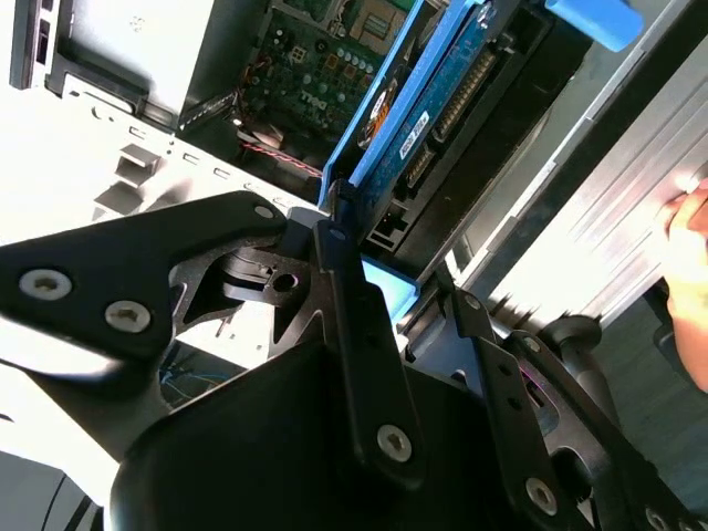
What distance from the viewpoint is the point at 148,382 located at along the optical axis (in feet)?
0.22

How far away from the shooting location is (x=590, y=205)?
478 millimetres

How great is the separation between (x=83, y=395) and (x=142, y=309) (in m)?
0.01

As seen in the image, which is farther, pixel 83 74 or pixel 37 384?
pixel 83 74

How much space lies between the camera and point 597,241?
50.0cm

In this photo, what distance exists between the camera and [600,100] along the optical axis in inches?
10.51

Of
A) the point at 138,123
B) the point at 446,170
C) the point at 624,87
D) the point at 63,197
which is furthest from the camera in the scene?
the point at 63,197

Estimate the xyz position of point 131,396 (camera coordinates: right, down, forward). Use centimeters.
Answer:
(-3.4, 2.0, 6.7)

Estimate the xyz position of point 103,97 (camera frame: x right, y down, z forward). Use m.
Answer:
(-0.160, -0.106, 0.279)

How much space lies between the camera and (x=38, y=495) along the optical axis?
1.01 m

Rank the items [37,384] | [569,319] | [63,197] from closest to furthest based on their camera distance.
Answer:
[37,384] → [63,197] → [569,319]

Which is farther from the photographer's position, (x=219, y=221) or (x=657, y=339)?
(x=657, y=339)

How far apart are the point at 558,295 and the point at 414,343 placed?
0.47m

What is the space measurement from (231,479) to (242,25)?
1.195 ft

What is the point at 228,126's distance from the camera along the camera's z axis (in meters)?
0.38

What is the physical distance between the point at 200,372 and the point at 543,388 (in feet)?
5.85

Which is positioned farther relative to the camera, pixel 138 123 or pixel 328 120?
pixel 328 120

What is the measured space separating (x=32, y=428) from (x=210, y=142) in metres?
0.28

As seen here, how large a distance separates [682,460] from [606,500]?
2289 mm

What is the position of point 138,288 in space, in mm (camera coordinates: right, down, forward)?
(-36, 4, 73)

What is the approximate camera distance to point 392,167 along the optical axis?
137mm

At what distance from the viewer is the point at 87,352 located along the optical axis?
6.1cm

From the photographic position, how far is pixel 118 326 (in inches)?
2.58
